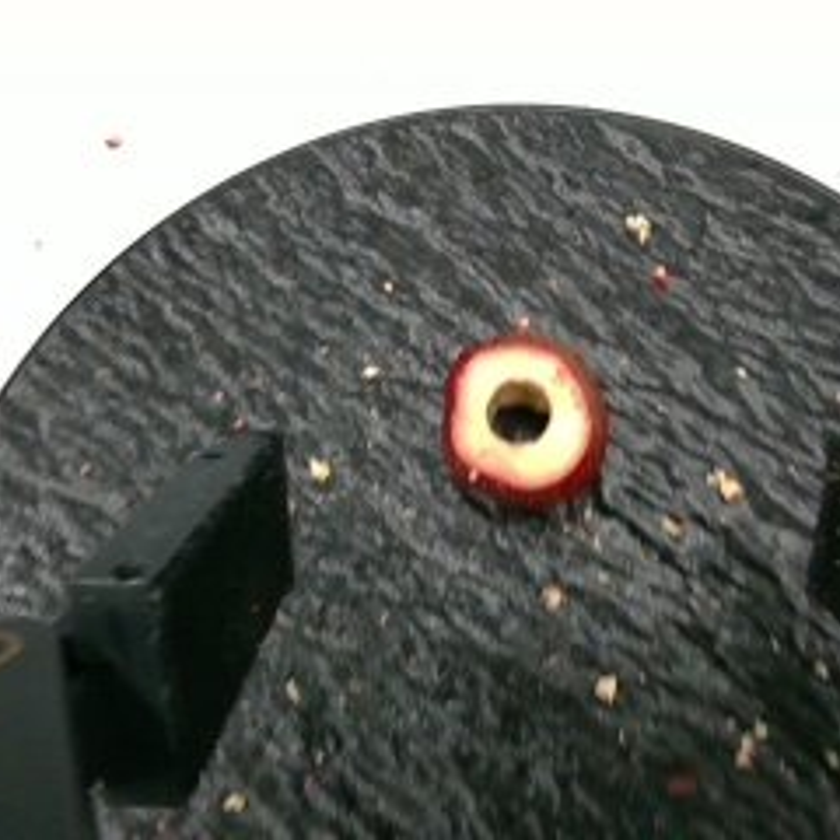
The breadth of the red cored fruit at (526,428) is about three centimetres.
